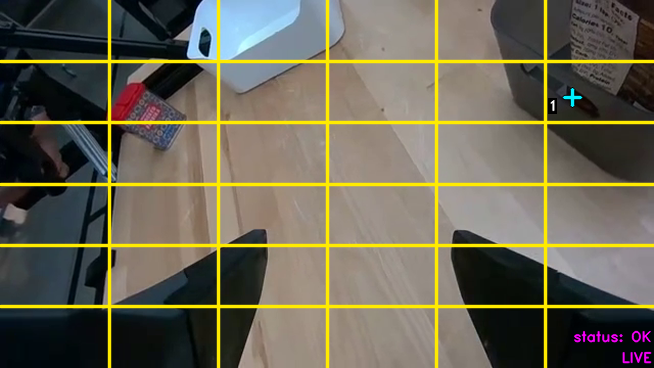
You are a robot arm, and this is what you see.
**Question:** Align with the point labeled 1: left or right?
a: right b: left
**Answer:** a

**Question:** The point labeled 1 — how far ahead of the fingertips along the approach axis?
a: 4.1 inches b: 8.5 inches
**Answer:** a

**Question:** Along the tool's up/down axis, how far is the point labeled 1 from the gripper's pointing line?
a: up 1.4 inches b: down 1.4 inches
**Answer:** a

